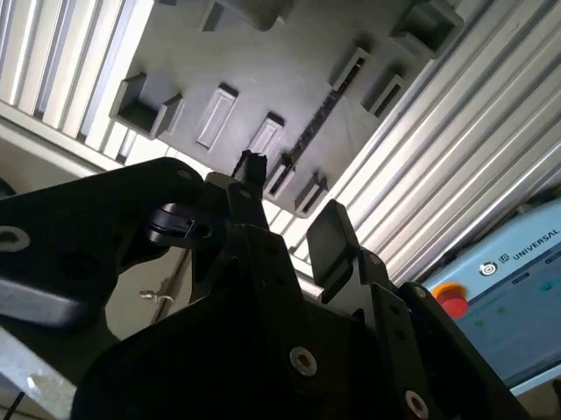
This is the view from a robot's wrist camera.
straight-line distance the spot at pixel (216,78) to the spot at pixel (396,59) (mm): 148
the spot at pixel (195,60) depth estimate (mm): 283
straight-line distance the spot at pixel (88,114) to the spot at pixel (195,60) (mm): 115
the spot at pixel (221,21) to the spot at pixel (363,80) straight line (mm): 123
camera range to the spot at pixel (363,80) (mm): 287
